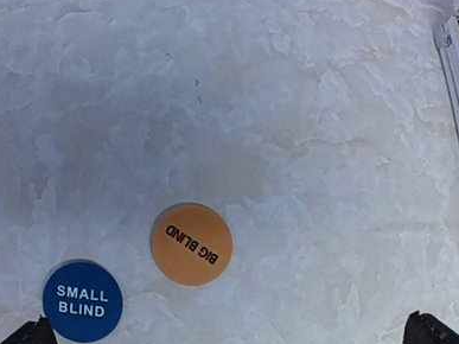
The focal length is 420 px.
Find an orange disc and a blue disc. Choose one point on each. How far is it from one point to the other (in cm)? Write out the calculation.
Orange disc: pixel (191, 242), depth ~ 24.7 cm
Blue disc: pixel (83, 304), depth ~ 22.5 cm
Offset in the image plane ~ 7.2 cm
Depth offset = 24.7 - 22.5 = 2.2 cm
Total distance = sqrt(offset in the image plane**2 + depth offset**2) = sqrt(7.2**2 + 2.2**2) = 7.5 cm
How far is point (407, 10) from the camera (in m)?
0.334
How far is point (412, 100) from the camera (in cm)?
30.4
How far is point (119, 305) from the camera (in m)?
0.229
